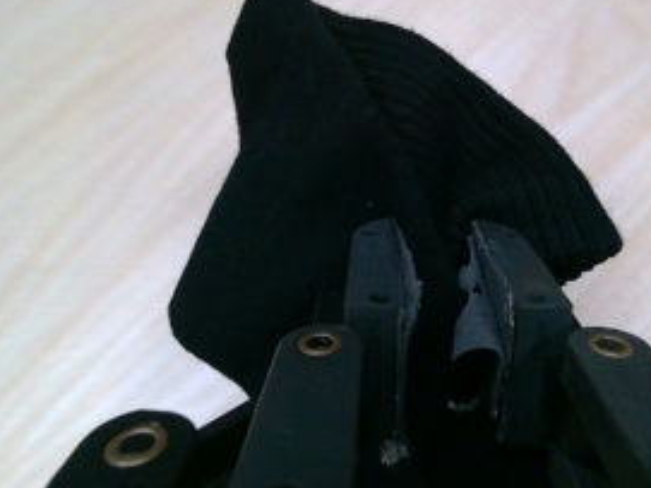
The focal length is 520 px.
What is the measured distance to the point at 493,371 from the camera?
8.3 centimetres

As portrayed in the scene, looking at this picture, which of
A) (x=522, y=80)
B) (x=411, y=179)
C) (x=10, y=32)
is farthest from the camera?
(x=10, y=32)

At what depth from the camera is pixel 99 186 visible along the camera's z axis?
0.245m

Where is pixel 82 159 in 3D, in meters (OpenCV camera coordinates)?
(-0.110, -0.039, 0.253)

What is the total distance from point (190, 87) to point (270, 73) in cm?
14.1

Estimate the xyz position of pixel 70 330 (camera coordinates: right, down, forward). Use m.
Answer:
(-0.100, 0.034, 0.220)

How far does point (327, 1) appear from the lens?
0.263 metres

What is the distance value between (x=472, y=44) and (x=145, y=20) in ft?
0.554

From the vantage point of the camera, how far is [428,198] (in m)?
0.111

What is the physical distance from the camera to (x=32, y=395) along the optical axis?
0.213m

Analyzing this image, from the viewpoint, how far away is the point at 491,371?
84 mm

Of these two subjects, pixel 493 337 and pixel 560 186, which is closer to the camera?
pixel 493 337

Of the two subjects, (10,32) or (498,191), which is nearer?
(498,191)

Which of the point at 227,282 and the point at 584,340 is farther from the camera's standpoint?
the point at 227,282

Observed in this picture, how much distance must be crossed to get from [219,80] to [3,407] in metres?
0.163

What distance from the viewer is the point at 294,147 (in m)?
0.116

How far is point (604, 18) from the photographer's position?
0.745 feet

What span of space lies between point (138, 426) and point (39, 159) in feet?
0.757

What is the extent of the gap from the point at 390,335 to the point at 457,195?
49 mm

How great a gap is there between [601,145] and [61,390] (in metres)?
0.234

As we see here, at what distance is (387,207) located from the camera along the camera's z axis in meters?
0.107

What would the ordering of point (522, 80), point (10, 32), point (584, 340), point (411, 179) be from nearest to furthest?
point (584, 340)
point (411, 179)
point (522, 80)
point (10, 32)

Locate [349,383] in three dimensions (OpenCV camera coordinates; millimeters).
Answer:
(3, 17, 63)
